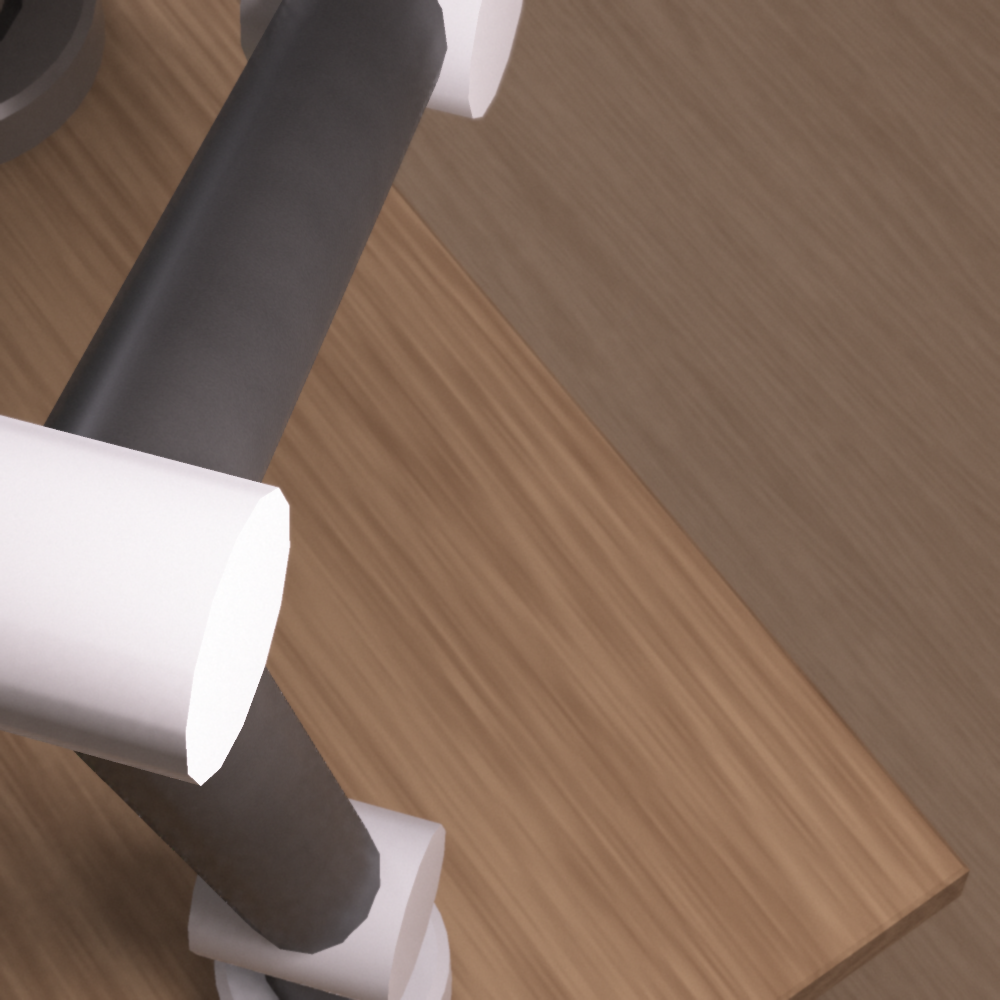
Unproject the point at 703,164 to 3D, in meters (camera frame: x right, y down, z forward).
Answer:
(0.137, -0.226, 1.942)

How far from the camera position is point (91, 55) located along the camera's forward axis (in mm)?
1168

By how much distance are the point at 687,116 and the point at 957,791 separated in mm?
515

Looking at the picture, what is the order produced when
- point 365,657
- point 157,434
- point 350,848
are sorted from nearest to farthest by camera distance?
point 157,434
point 350,848
point 365,657

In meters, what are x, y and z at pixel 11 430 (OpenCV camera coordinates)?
(-0.096, -0.014, 0.567)

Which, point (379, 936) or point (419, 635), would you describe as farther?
point (419, 635)

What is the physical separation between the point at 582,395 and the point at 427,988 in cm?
92.8

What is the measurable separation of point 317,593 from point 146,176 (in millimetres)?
202

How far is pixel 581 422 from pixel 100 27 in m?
0.26

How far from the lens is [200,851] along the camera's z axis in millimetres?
722

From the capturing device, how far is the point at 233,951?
2.947ft

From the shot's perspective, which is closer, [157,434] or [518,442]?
[157,434]

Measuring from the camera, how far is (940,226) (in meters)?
1.92

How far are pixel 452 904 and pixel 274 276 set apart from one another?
42.2cm

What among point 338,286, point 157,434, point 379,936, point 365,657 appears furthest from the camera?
point 365,657

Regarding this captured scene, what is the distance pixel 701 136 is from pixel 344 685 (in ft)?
3.19

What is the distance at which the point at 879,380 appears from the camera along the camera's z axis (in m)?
1.86

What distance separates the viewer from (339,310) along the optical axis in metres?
1.13

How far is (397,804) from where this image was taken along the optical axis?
40.61 inches

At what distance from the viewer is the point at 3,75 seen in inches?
44.98

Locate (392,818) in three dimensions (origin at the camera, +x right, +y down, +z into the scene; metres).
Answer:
(-0.034, 0.100, 0.905)

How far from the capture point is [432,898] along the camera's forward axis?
93.3 centimetres

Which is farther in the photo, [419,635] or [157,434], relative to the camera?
[419,635]
